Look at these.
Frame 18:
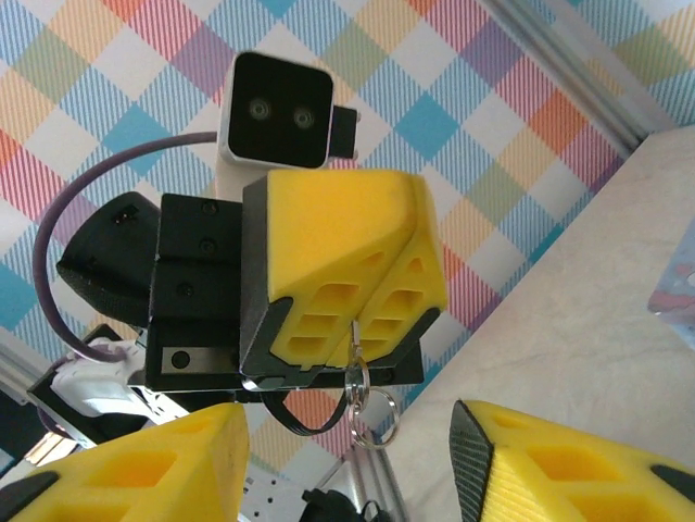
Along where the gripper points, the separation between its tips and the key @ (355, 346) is 3.0 cm.
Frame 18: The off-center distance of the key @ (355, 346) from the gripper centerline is 0.2 cm to the right.
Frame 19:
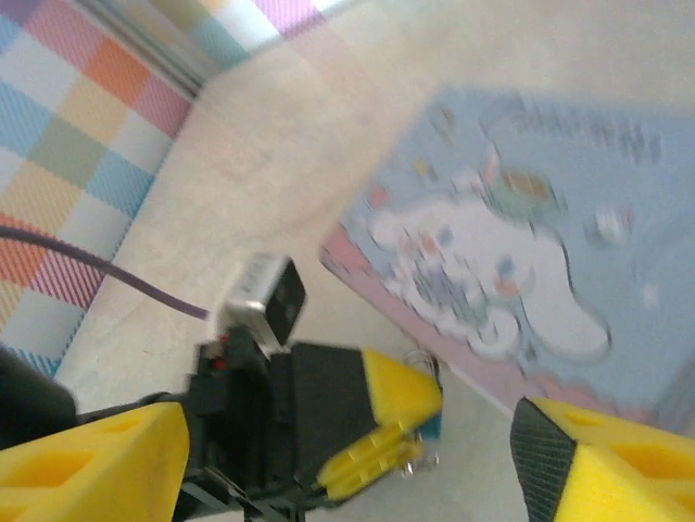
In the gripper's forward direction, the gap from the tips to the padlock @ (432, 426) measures 7.3 cm.
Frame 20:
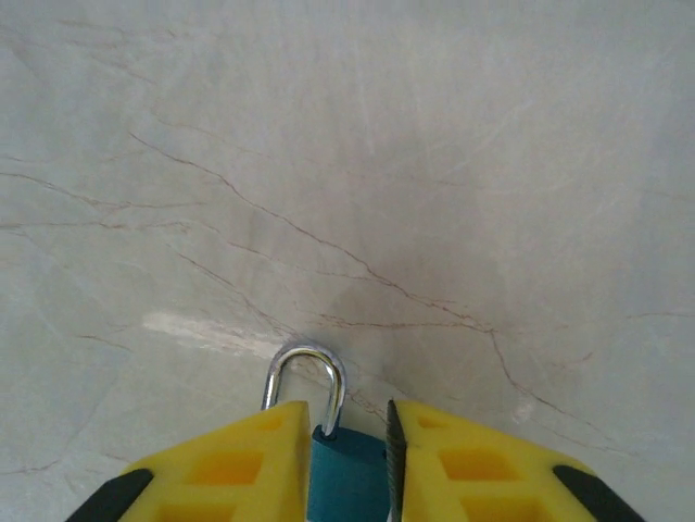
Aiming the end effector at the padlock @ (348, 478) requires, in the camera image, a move down.
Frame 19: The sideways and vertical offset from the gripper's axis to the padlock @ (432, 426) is 3.9 cm to the right and 8.0 cm down.
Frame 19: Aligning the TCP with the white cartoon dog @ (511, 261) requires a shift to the right.
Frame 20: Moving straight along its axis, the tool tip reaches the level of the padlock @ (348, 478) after 0.6 cm.
